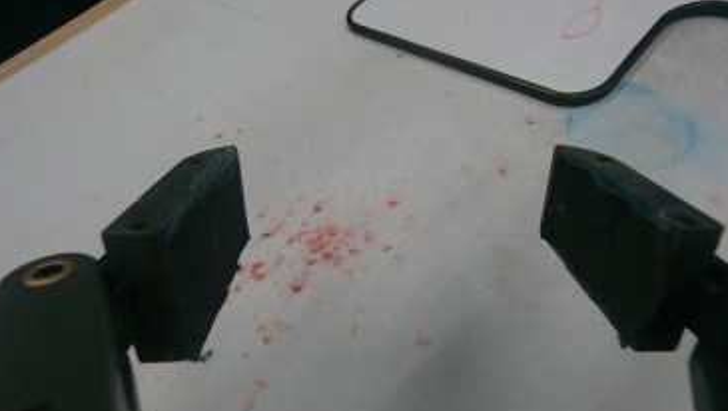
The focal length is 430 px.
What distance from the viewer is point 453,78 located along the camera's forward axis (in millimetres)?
210

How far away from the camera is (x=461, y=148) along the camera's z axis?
183 millimetres

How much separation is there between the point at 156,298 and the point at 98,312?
0.014 m

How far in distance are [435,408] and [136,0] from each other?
397 mm

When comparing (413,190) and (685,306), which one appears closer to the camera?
(685,306)

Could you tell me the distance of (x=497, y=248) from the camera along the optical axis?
153 mm

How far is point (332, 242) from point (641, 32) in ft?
0.545

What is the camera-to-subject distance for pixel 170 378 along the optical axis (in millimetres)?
157

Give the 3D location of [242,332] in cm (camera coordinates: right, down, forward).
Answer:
(-4.5, 4.6, 16.0)

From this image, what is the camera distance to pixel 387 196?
17.9cm

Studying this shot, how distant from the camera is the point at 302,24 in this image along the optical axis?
274mm

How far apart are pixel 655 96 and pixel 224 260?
6.95 inches

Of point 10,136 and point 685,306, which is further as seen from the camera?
point 10,136

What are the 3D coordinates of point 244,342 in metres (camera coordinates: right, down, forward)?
(-0.043, 0.049, 0.158)

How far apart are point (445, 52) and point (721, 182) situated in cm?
12.9

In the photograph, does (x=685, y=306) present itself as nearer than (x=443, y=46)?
Yes

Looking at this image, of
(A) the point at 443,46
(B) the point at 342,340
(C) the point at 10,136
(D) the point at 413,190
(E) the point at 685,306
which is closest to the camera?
(E) the point at 685,306

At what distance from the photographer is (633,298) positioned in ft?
0.266

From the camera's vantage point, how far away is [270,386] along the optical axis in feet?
0.479

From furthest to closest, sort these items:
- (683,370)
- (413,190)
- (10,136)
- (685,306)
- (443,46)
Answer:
(10,136)
(443,46)
(413,190)
(683,370)
(685,306)

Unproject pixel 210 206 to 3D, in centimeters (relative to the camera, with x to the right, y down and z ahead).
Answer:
(-3.2, 0.0, 9.2)

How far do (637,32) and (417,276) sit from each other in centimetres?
15.0

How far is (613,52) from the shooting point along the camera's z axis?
0.187 meters
